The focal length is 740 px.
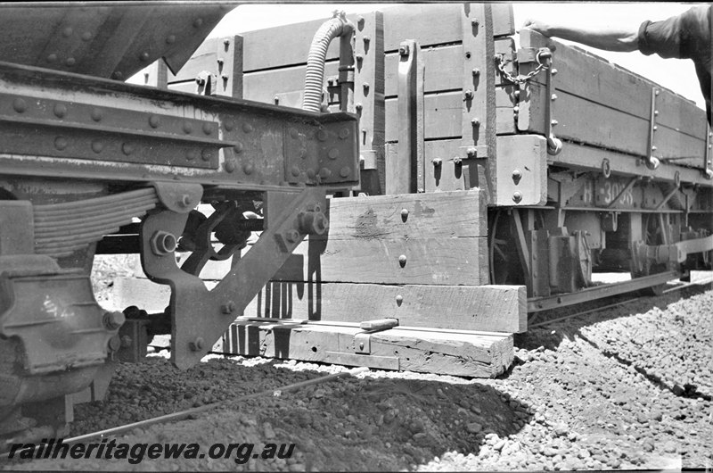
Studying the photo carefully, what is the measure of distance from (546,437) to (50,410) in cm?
281

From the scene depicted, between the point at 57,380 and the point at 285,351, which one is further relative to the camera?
the point at 285,351

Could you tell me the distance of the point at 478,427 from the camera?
4.40m

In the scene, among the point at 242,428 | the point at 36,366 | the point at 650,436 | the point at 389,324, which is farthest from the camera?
the point at 389,324

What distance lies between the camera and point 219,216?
4.88m

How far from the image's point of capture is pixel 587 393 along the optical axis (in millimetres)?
5301

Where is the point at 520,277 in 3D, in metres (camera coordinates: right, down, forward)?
(1.49, 0.37, 6.77)

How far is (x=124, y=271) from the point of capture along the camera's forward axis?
12.4 m

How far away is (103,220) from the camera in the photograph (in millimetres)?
3605

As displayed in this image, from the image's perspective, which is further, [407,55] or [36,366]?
[407,55]

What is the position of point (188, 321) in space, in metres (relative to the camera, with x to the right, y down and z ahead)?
(-0.90, 0.46, 3.99)

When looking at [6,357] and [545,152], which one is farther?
[545,152]

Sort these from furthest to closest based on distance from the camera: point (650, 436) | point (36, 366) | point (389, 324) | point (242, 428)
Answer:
point (389, 324) > point (650, 436) > point (242, 428) > point (36, 366)

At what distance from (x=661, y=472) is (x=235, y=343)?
12.2ft

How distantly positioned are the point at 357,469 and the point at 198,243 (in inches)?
76.8

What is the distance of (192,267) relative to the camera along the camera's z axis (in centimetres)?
462

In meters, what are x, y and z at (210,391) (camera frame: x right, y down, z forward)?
(-0.98, 1.04, 4.99)

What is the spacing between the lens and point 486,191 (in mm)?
5859

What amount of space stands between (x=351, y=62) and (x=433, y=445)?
3.58 m

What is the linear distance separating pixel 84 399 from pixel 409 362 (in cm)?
240

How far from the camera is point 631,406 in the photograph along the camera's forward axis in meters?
5.17

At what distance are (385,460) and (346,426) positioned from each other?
543 millimetres

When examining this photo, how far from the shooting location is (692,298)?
11164 mm
